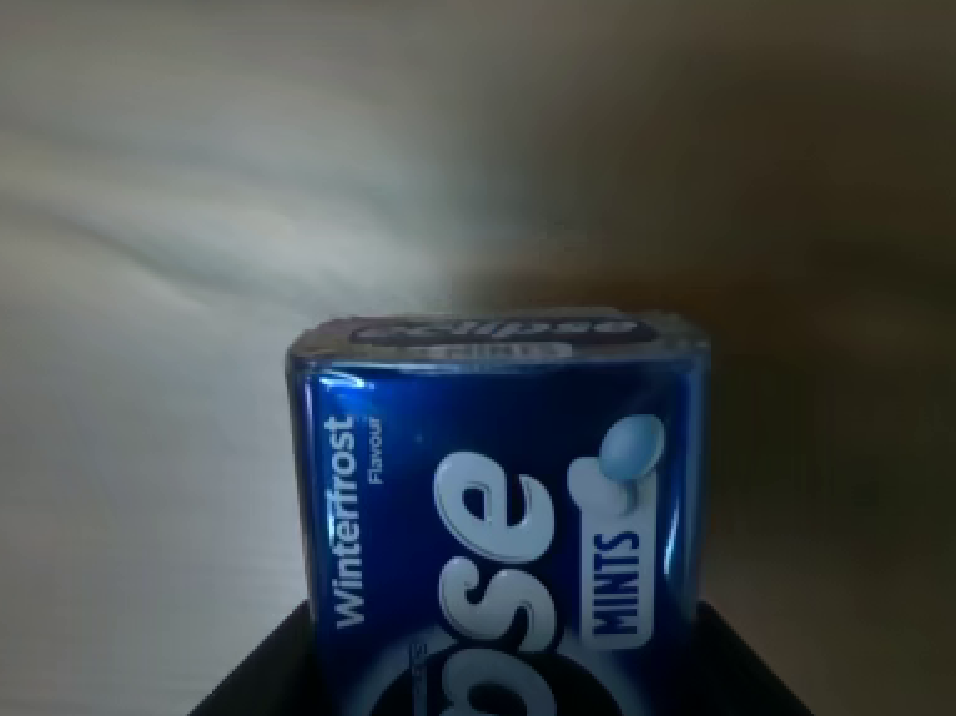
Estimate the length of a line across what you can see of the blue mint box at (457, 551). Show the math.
True span: about 3.6 cm
Opposite edges: (305, 551), (697, 551)
Apparent span = 697 - 305 = 392 px
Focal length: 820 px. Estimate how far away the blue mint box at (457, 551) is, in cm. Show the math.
Distance = focal length * true span / apparent span = 820 * 3.6 / 392 = 7.5 cm
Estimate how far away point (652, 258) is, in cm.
15.3
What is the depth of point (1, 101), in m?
0.150
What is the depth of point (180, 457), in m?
0.159
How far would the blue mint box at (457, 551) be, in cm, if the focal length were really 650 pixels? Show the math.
Distance = focal length * true span / apparent span = 650 * 3.6 / 392 = 6.0 cm
